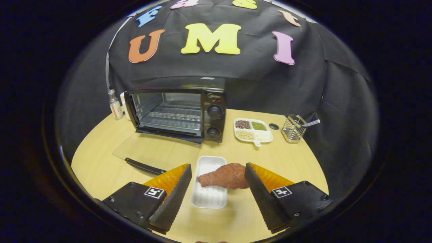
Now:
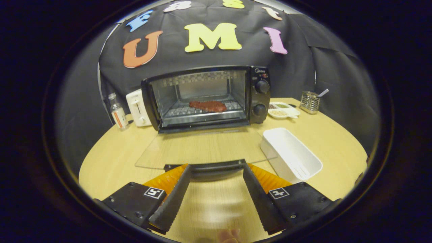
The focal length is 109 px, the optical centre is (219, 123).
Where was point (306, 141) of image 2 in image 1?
hidden
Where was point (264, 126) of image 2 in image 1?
[220, 146]
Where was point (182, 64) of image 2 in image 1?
[177, 66]
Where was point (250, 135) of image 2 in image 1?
[199, 151]
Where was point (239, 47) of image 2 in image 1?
[237, 52]
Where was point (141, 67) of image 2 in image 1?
[142, 63]
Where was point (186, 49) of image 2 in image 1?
[182, 50]
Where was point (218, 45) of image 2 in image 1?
[214, 48]
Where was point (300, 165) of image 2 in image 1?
[217, 195]
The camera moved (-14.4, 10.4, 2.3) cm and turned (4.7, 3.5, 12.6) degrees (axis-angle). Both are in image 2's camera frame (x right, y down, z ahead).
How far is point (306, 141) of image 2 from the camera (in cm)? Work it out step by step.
Same point in image 1: hidden, so can't triangulate
Estimated depth ≈ 23.6 cm
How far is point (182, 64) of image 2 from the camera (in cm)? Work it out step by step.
Same point in image 1: (177, 66)
Lens distortion: too large to triangulate
Estimated depth ≈ 51.4 cm
